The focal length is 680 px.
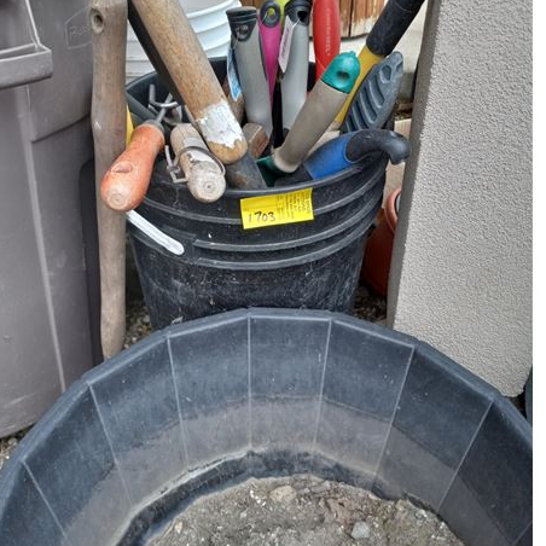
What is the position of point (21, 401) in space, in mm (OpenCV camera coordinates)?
(-405, 207, 1101)

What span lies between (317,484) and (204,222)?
421 mm

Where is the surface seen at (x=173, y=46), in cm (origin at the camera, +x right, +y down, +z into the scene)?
(-11, -25, 73)

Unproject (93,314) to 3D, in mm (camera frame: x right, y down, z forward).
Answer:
(-301, 70, 1146)

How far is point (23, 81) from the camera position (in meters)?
0.76

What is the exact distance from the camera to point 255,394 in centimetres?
95

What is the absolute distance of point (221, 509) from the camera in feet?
3.18

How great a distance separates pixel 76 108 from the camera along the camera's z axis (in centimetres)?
94

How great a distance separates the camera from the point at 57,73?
877 mm

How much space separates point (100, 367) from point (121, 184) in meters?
0.24

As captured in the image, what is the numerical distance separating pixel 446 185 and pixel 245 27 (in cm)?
34

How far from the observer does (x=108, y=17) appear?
27.7 inches

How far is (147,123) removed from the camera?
2.74 ft

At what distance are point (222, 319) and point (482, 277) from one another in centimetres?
39

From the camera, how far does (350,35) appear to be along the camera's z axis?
2143 millimetres

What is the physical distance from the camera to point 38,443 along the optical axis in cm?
75

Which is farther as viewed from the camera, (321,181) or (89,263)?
(89,263)

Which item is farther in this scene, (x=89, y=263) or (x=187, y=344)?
(x=89, y=263)

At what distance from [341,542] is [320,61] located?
694 millimetres

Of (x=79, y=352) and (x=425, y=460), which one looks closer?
(x=425, y=460)

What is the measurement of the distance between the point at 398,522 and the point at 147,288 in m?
0.49

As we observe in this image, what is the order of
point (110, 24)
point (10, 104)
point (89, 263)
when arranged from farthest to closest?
point (89, 263), point (10, 104), point (110, 24)

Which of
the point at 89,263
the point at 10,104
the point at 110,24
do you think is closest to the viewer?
the point at 110,24
